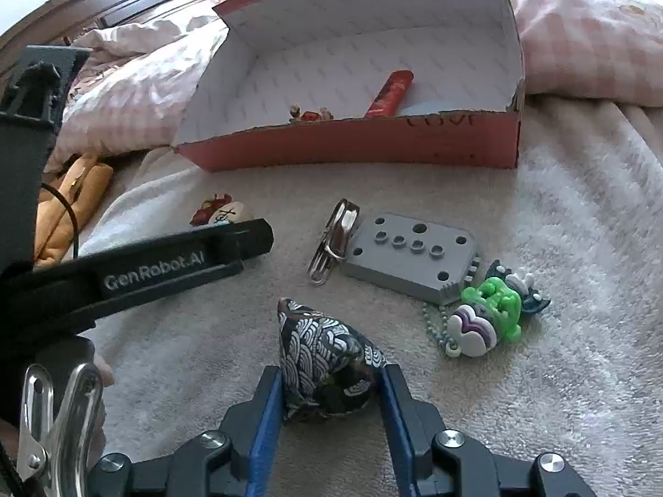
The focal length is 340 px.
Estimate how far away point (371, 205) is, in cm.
19.9
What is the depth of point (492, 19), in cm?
20.6
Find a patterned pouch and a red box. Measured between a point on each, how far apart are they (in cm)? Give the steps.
Patterned pouch: at (326, 359), depth ≈ 10.3 cm
Red box: at (351, 146), depth ≈ 21.2 cm
Difference across the image ≈ 11.7 cm
Depth difference = 21.2 - 10.3 = 10.9 cm
Straight-line distance = sqrt(difference across the image^2 + depth difference^2) = sqrt(11.7^2 + 10.9^2) = 16.0 cm
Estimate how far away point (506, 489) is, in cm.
6.3
